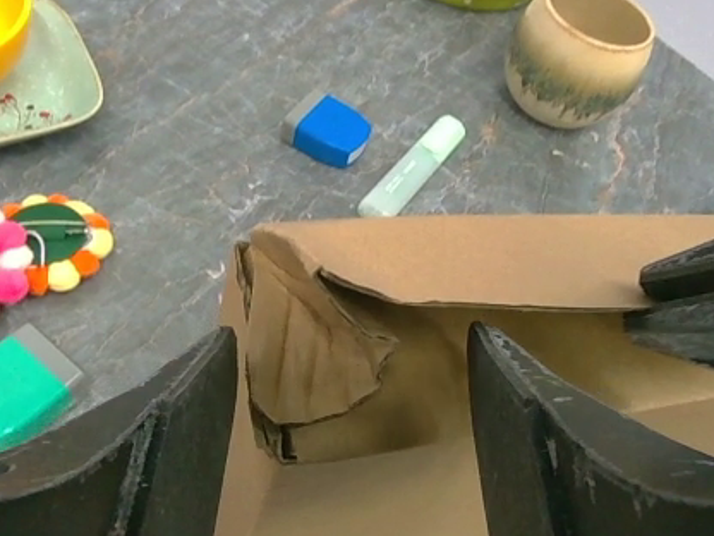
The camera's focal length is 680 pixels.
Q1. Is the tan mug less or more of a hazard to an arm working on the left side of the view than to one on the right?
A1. less

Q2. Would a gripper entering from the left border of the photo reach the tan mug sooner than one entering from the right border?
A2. no

